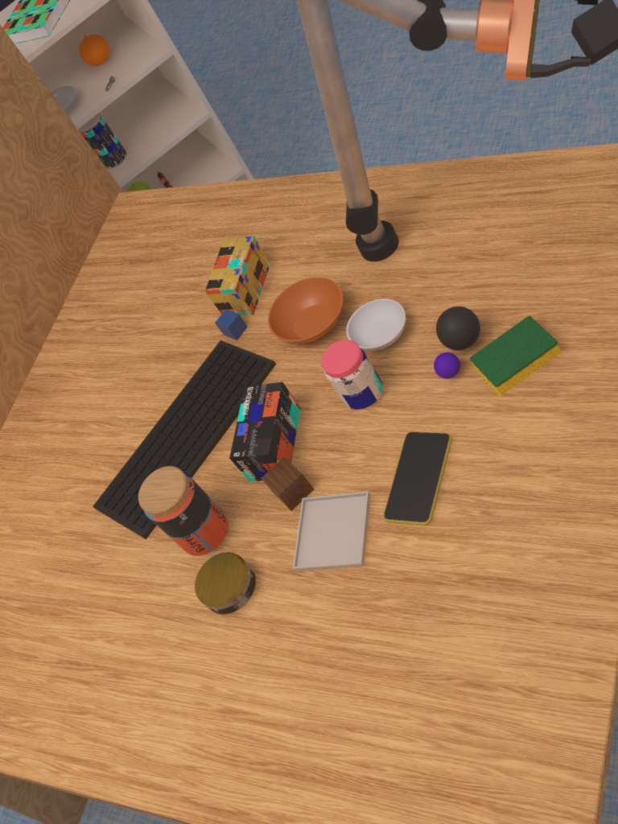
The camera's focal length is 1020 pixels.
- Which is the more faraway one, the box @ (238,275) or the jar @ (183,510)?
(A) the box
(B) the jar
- (A) the box
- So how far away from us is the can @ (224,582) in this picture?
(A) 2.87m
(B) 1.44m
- (B) 1.44m
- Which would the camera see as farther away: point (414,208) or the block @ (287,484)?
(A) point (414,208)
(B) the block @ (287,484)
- (A) point (414,208)
